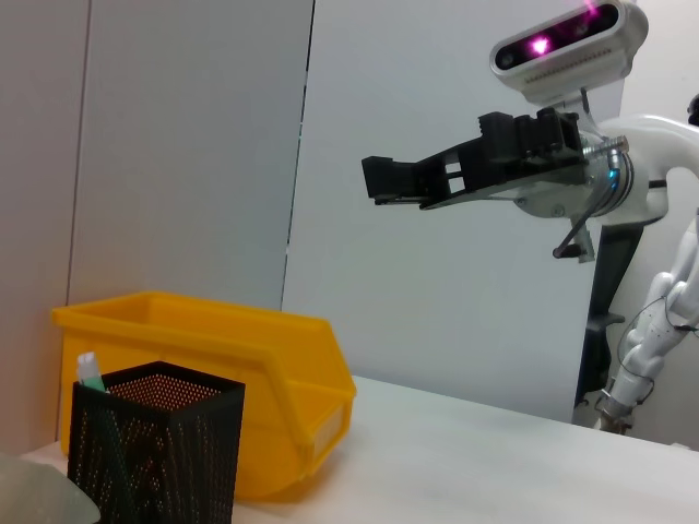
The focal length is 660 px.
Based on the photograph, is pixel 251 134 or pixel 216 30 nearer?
pixel 216 30

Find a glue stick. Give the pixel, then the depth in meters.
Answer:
(92, 373), 0.382 meters

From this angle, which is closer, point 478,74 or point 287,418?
point 287,418

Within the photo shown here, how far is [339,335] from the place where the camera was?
0.915 metres

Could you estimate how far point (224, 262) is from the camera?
77.6cm

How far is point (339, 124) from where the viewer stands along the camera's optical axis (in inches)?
35.51

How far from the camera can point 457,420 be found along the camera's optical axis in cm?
74.4

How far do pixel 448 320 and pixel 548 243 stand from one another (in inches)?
6.27

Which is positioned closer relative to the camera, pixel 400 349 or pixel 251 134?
pixel 251 134

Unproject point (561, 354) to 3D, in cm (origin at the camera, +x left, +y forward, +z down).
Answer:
(-27.5, 83.7, 11.2)

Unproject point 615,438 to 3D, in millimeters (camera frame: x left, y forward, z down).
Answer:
(-304, 746, 194)

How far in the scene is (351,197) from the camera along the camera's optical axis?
902 millimetres

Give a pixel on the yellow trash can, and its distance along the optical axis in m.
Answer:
[236,350], 0.476 m

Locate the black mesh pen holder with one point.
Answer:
(152, 443)

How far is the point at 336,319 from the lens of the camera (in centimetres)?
91.5

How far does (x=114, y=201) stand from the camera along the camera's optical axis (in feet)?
1.935

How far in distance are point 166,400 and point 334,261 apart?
0.490m

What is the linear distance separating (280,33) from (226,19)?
4.93 inches

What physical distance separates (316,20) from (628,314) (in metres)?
2.139

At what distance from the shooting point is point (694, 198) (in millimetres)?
2521
